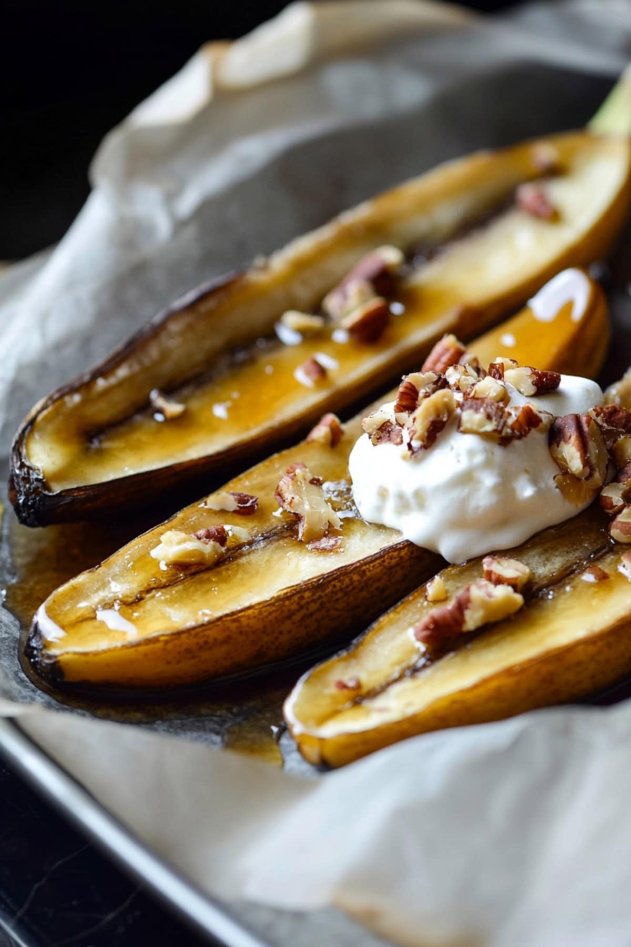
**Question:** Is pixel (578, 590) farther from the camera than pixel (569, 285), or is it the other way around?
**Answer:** Pixel (569, 285) is the more distant one.

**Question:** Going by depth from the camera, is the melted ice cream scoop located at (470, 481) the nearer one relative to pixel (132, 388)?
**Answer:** Yes.

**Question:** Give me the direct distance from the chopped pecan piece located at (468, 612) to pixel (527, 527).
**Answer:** Looks like 2.7 centimetres.

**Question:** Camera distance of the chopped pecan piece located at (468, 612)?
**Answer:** I'd say 28.8 centimetres.

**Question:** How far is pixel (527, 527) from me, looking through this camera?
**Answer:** Pixel (527, 527) sits about 30.5 centimetres away.

